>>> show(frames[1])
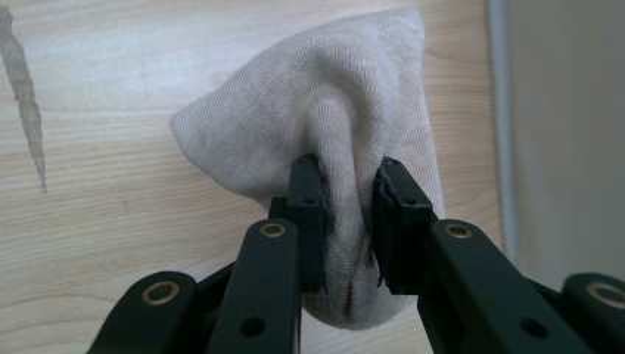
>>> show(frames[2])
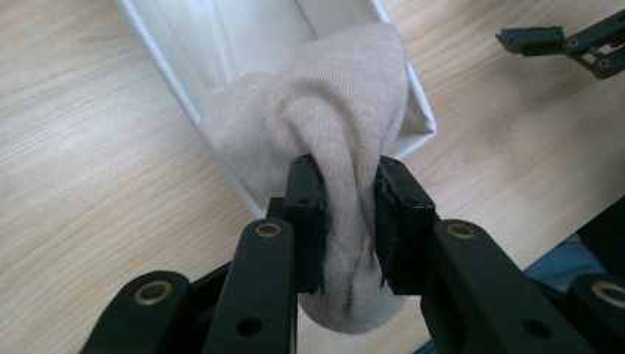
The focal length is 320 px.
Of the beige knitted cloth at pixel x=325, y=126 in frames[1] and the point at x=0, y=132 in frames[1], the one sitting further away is the point at x=0, y=132 in frames[1].
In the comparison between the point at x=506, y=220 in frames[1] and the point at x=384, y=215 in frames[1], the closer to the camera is the point at x=384, y=215 in frames[1].
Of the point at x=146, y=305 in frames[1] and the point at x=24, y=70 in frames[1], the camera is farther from the point at x=24, y=70 in frames[1].
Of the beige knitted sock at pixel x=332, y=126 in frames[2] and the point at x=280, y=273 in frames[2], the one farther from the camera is the beige knitted sock at pixel x=332, y=126 in frames[2].
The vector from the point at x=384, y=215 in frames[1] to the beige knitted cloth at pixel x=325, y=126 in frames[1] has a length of 0.033 m.
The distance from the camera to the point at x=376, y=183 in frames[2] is 0.100 m.
